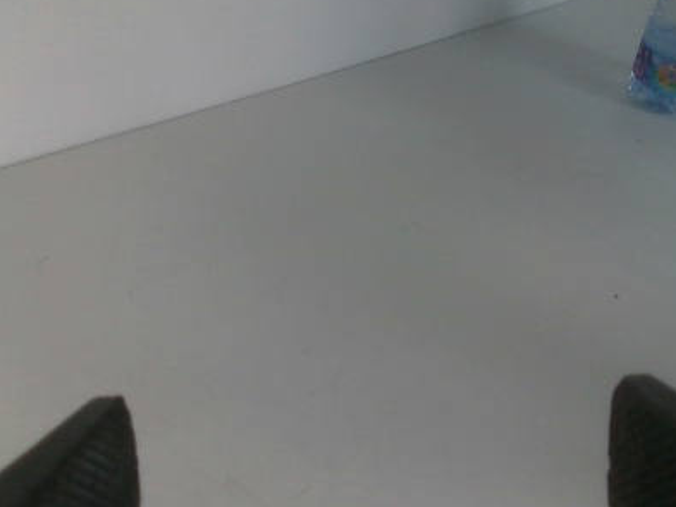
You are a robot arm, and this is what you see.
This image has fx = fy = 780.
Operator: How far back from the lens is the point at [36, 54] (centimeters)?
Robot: It's about 59.5 centimeters away.
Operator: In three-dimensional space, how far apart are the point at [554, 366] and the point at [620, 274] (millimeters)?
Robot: Approximately 104 millimeters.
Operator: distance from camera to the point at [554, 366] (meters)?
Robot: I'd say 0.508 meters.
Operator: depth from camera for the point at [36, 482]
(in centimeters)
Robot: Its depth is about 9.0 centimeters.
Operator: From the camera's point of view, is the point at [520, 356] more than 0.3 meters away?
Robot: yes
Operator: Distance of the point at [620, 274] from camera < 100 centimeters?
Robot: yes
